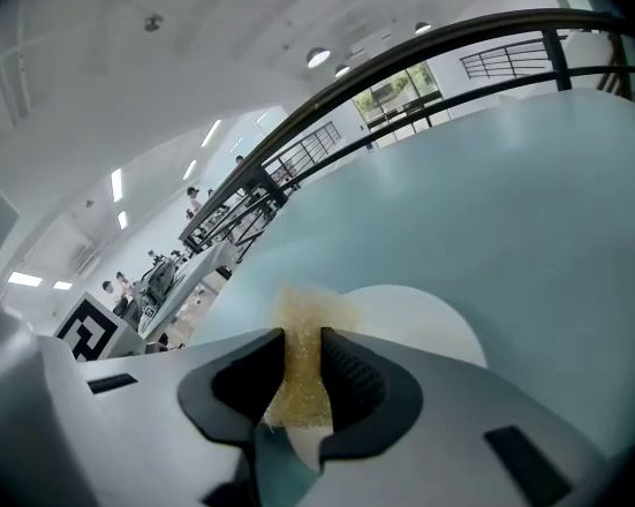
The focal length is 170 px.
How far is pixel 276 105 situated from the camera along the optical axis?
10.057 ft

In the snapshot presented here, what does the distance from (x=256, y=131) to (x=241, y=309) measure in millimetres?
5101

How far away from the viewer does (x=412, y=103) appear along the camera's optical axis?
3.858 meters

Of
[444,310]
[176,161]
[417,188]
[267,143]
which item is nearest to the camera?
[444,310]

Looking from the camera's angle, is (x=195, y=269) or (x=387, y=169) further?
(x=195, y=269)

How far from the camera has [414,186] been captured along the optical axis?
0.258m

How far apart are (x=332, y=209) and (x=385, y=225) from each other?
15.8 centimetres

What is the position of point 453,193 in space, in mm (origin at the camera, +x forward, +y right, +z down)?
(197, 185, -79)

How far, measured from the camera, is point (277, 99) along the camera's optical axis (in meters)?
3.060

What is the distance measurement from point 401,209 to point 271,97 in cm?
440.2

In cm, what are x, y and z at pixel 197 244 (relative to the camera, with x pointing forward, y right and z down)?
(168.5, -133.0, -8.5)

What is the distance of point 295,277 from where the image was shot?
0.277 meters

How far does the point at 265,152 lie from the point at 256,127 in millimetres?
4465

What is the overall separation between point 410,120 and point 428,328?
2.138 feet

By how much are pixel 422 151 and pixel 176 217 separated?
6.063 m

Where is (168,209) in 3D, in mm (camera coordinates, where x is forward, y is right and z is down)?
(4085, -4442, -1296)

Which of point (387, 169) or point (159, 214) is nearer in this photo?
point (387, 169)

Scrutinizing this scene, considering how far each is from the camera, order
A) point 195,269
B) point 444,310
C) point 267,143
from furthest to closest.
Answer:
point 195,269, point 267,143, point 444,310

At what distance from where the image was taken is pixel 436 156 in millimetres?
276

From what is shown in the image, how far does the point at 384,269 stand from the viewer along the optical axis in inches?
7.50

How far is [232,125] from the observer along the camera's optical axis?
12.187ft

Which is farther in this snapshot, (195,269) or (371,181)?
(195,269)

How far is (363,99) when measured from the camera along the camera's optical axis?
13.954 feet
